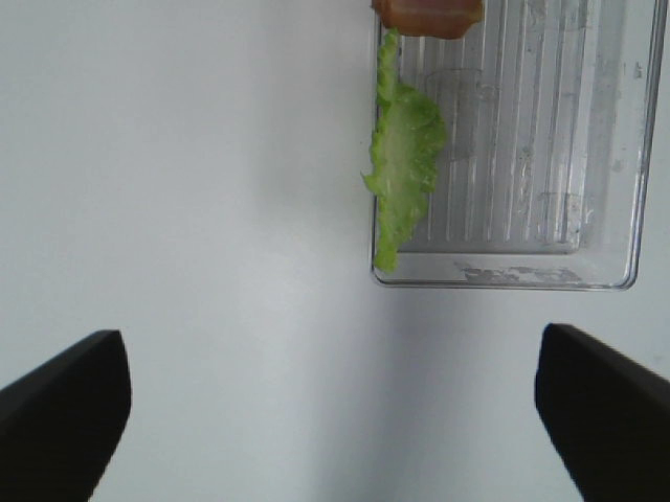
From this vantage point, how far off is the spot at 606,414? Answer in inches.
around 3.8 in

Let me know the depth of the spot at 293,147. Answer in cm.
around 30.0 cm

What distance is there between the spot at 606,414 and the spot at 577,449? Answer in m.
around 0.015 m

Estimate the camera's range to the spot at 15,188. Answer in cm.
around 30.5 cm

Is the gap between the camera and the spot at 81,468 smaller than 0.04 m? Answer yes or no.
no

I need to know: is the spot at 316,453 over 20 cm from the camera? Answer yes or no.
yes

